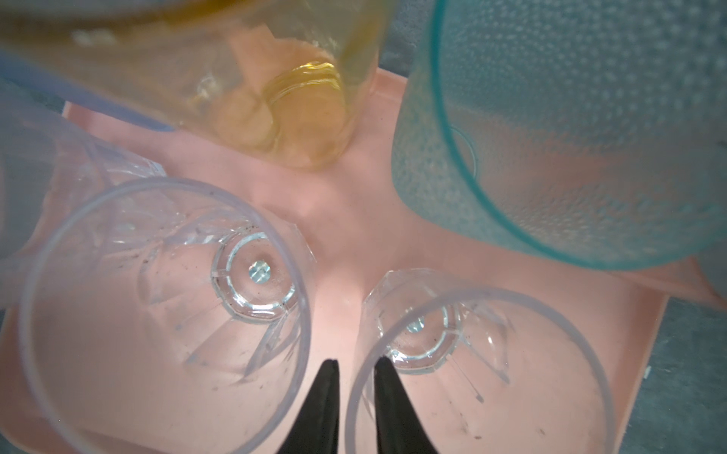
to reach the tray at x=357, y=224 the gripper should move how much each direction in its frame Right 3 mm / up 14 mm / forward 86 mm
